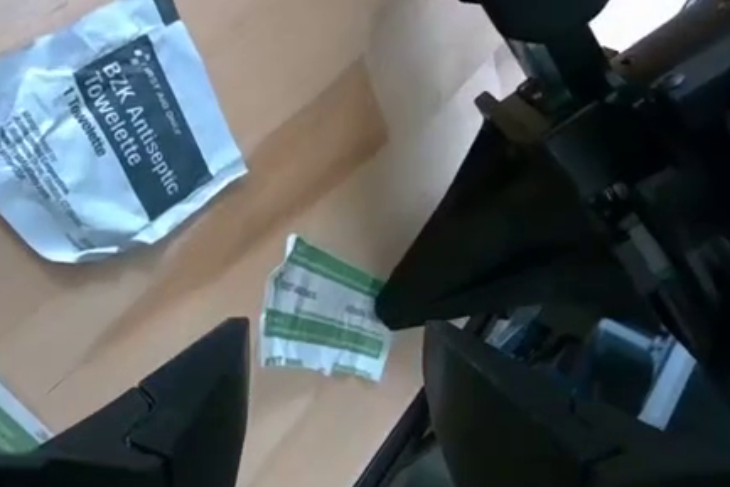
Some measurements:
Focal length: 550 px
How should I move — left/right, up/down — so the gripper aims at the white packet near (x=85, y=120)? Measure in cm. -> left by 5.1 centimeters, up by 4.2 centimeters
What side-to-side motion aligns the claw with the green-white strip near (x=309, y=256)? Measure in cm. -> left by 0.3 centimeters
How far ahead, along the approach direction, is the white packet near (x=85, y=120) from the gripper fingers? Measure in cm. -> 1.7 centimeters
